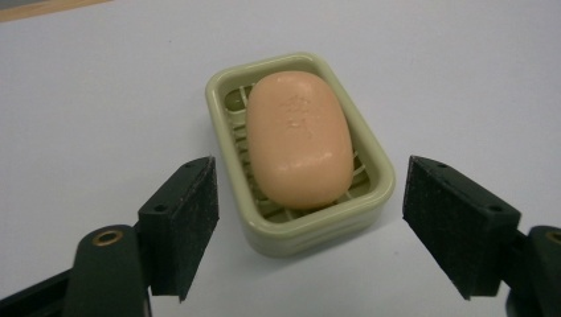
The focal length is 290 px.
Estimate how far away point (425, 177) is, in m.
0.09
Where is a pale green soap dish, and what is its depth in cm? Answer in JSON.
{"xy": [283, 231], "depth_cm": 13.8}
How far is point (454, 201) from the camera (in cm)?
7.7
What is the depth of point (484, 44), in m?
0.25
